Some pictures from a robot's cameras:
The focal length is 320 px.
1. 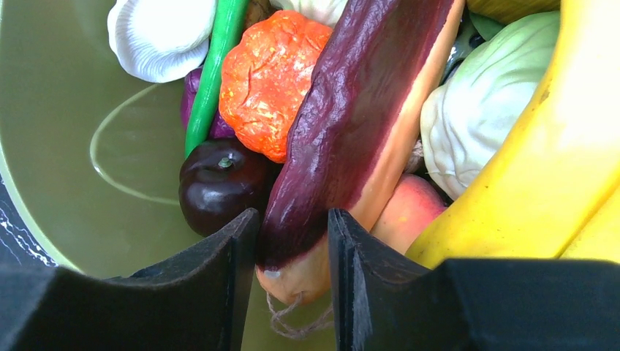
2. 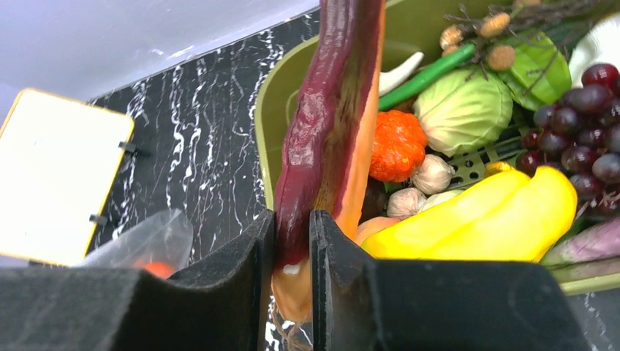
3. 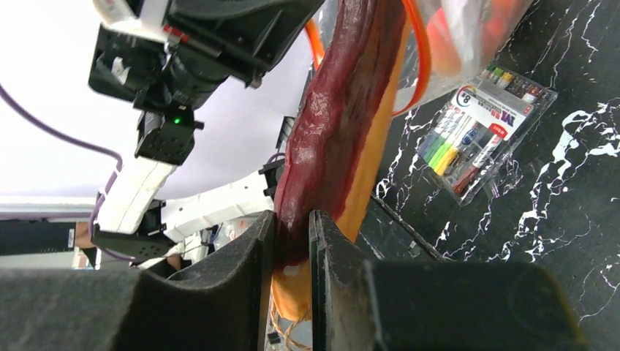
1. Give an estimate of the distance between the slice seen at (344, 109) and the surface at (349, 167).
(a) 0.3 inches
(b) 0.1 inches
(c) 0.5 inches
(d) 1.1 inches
(d)
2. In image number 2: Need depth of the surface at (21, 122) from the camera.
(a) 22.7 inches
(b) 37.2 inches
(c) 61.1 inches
(a)
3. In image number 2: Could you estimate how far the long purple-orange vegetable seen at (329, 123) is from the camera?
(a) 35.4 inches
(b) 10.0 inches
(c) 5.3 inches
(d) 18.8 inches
(c)
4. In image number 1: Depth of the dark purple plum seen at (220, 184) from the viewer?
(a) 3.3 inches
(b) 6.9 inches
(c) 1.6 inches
(b)
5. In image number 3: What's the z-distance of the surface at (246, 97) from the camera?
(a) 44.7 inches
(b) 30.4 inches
(b)
